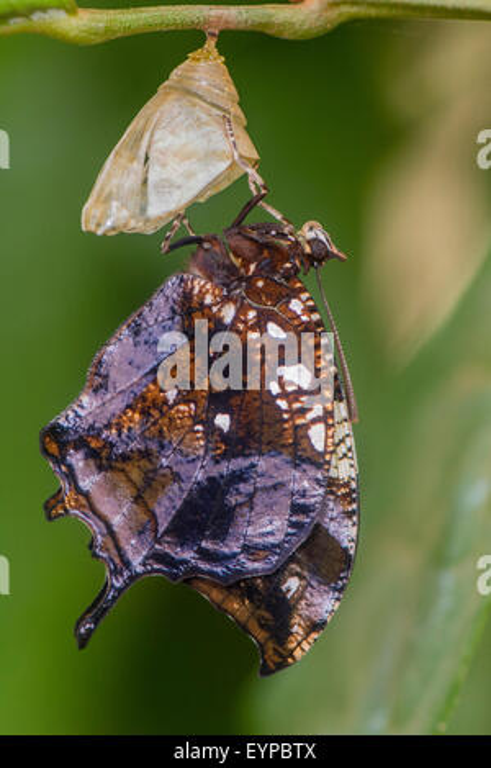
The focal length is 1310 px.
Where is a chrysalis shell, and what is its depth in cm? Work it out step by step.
Location: (172, 151)
Edges: (107, 233), (229, 76)
Size in the image = √((229 − 107)² + (233 − 76)²) = 199 px
True size ≈ 1.9 cm
Depth = focal length × true size ÷ size in the image = 1310 × 1.9 ÷ 199 = 12.5 cm
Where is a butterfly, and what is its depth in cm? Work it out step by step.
Location: (221, 442)
Edges: (247, 207), (261, 672)
Size in the image = √((261 − 247)² + (672 − 207)²) = 465 px
True size ≈ 4.8 cm
Depth = focal length × true size ÷ size in the image = 1310 × 4.8 ÷ 465 = 13.5 cm
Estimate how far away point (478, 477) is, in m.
0.13
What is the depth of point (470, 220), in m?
0.16
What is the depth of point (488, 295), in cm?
13.6
